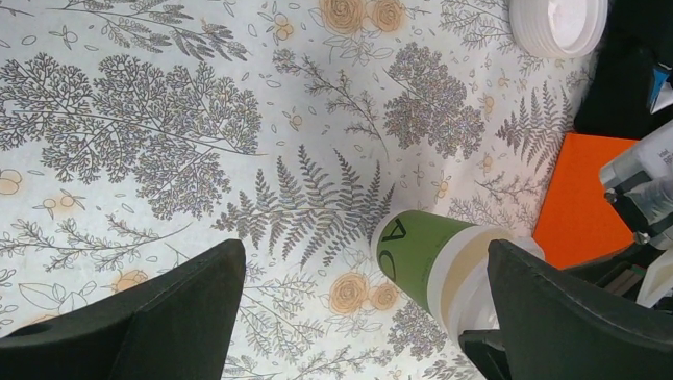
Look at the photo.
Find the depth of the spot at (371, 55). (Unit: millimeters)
360 millimeters

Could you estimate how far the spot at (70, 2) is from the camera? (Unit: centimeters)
26.6 centimeters

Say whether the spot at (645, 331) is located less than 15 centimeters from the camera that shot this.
yes

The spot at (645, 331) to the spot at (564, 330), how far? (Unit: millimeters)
24 millimeters

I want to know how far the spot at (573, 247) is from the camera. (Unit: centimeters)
46.0 centimeters

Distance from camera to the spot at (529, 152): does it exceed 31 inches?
no

